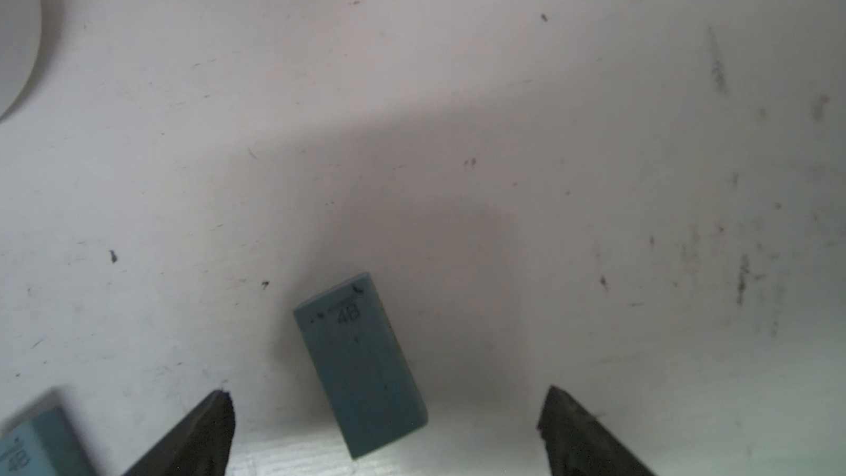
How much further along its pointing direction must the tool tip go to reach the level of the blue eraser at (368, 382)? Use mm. 9 mm
